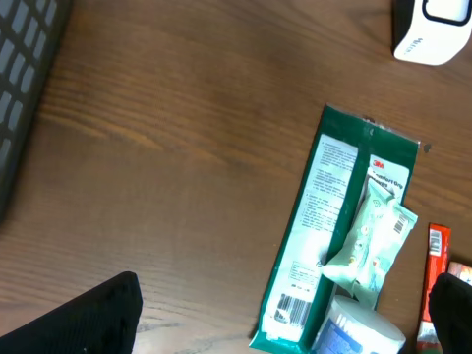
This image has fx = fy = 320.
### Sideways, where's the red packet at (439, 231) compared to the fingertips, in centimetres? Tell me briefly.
About 21.0 cm to the right, I think.

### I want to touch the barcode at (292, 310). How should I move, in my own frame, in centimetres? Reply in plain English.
Estimate: 1.2 cm to the right, 22.3 cm down and 18.8 cm forward.

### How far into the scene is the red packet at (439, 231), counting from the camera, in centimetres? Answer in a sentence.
The depth is 42.7 cm.

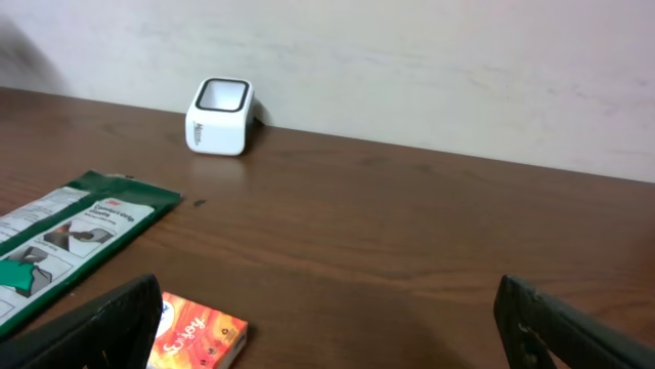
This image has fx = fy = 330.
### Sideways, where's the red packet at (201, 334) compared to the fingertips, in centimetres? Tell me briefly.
About 8.3 cm to the left, I think.

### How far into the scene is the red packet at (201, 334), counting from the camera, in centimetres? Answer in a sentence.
The depth is 22.1 cm.

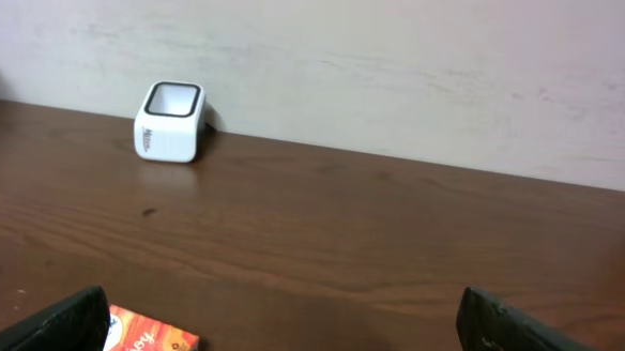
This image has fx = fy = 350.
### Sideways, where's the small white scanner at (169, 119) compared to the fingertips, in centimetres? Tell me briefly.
About 15.6 cm to the left, I think.

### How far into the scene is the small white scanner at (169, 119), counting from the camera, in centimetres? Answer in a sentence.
The depth is 48.3 cm.

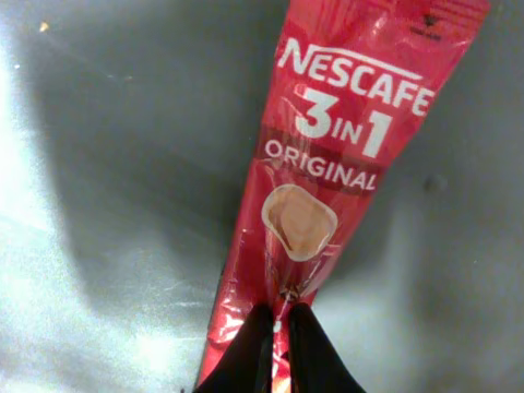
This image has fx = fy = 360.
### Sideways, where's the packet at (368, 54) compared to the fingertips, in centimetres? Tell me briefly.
About 1.9 cm to the right, I think.

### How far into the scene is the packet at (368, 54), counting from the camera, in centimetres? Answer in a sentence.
The depth is 7.0 cm.

